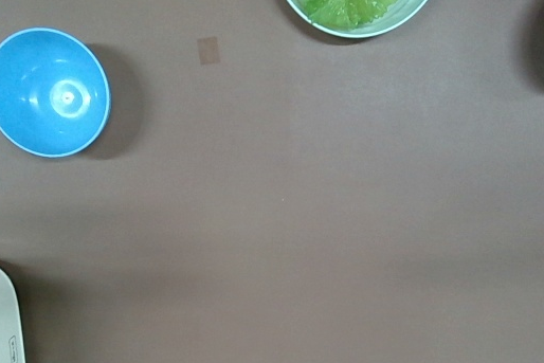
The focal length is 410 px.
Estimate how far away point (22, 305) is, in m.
0.558
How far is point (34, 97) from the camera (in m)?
0.483
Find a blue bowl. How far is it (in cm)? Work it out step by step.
Location: (47, 90)
Edge pixels: (4, 134), (89, 50)
Apparent span = sqrt((89 - 4)**2 + (134 - 50)**2) = 120 px
Real span ~ 13.4 cm
Distance = focal length * real span / apparent span = 410 * 13.4 / 120 = 45.8 cm
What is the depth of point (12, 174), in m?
0.517
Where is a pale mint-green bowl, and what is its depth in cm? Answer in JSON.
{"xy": [402, 14], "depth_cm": 45.6}
